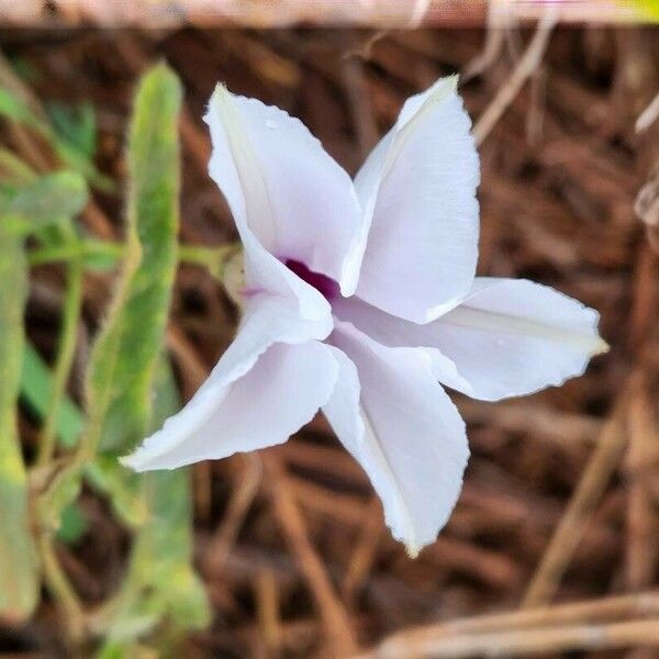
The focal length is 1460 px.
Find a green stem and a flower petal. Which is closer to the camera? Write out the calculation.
Green stem: pixel (63, 355), depth ≈ 21.6 cm
Flower petal: pixel (494, 336), depth ≈ 17.6 cm
Compare the depths: 17.6 < 21.6
Answer: flower petal
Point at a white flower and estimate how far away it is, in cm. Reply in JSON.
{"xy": [368, 305], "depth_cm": 17.8}
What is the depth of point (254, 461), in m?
0.263
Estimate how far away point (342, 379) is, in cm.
16.6
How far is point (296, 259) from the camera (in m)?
0.179
